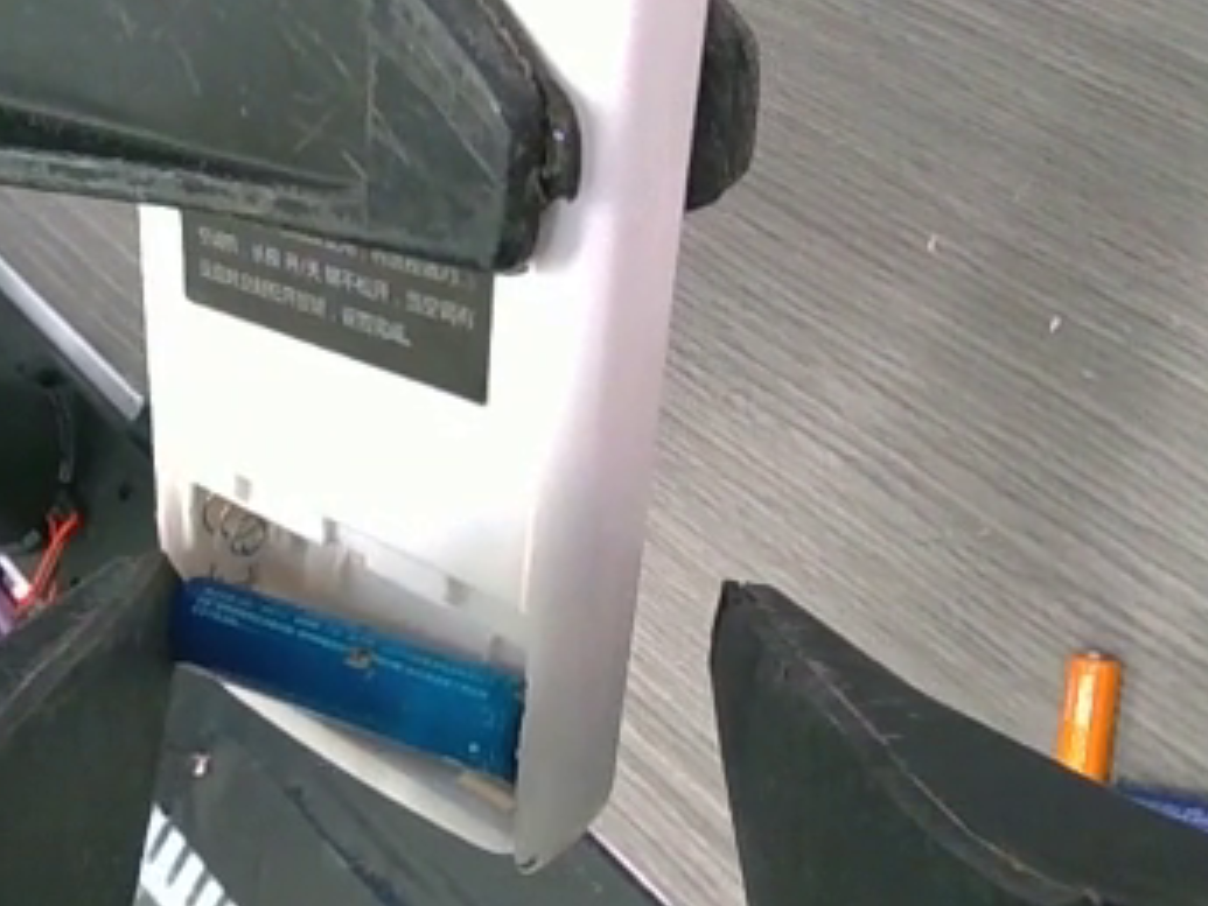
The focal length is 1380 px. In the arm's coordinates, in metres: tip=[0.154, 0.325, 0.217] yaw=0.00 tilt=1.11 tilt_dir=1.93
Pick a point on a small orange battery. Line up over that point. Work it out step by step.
Small orange battery: pixel (1097, 680)
Spot straight below the gripper: (441, 601)
Gap right in the image ≈ 0.029 m
Gap up in the image ≈ -0.015 m
Image right, in the arm's axes = (cos(yaw), sin(yaw)) = (cos(0.00), sin(0.00)) = (1.000, 0.000)
Image up, in the arm's axes = (-sin(yaw), cos(yaw)) = (0.000, 1.000)
Move = gap right × image right + gap up × image up = 0.029 × (1.000, 0.000) + (-0.015) × (0.000, 1.000) = (0.029, -0.015) m
Goal = tip + move = (0.154, 0.325) + (0.029, -0.015) = (0.183, 0.310) m
Length of the move = √(0.029² + (-0.015)²) = 0.033 m
Lined up before moving (within 0.02 m)? 0.033 ≥ 0.02, so no
